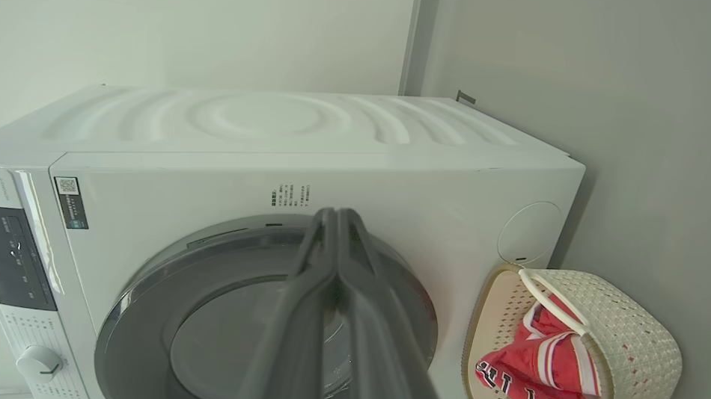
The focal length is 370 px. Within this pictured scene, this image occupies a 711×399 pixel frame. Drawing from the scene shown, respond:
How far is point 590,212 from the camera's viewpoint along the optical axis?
516 millimetres

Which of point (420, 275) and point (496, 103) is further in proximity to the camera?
point (496, 103)

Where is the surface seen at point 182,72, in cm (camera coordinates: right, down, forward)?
(-42.1, -30.7, 85.9)

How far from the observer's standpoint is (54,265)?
0.430 m

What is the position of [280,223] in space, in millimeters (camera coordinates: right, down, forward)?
(-90, 29, 425)

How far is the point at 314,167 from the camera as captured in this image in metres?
0.421

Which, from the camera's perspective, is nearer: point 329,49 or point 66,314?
point 66,314

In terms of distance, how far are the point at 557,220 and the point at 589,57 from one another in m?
0.231

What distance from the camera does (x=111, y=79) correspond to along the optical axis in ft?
2.719

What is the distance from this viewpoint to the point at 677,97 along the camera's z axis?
0.422 metres

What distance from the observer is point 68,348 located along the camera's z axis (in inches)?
18.83

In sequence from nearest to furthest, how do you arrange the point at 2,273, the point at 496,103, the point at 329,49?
1. the point at 2,273
2. the point at 496,103
3. the point at 329,49

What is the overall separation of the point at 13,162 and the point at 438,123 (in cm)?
58.9

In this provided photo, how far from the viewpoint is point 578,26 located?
0.554m

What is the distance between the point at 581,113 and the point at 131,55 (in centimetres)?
91.1

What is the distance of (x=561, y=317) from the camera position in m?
0.409

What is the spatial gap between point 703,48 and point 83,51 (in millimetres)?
1076

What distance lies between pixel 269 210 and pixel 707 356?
0.479 metres

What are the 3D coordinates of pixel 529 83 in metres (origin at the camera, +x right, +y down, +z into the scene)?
(0.289, -0.194, 0.645)

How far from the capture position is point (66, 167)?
1.226 feet

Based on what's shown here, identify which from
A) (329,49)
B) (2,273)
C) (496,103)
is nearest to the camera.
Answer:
(2,273)

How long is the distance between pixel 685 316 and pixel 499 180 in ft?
0.779

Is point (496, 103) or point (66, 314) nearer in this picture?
point (66, 314)
